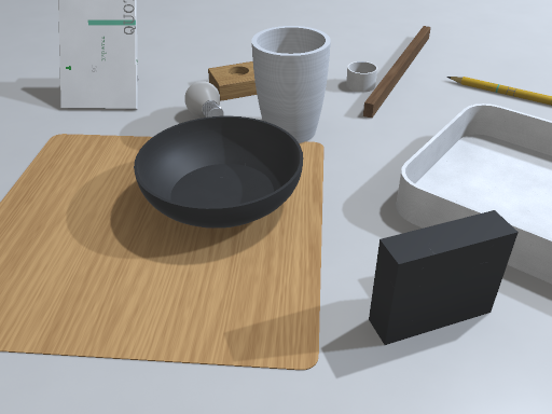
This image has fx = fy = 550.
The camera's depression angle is 38 degrees.
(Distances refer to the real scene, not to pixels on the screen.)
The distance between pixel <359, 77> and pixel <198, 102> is 18 cm.
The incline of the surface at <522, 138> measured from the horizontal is 90 degrees.
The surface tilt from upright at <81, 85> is 33 degrees.
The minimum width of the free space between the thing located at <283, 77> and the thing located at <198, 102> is 4 cm.
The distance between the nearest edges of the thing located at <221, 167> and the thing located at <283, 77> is 3 cm.
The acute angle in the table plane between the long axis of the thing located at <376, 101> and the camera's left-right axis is 64 degrees.
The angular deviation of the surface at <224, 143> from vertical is 39 degrees.
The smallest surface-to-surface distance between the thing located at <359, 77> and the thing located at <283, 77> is 8 cm.
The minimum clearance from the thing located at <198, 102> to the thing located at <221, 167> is 5 cm.
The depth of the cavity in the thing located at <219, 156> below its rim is 3 cm.
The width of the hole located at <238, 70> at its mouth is 2 cm.
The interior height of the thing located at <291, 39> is 9 cm.
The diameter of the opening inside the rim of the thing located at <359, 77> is 3 cm.
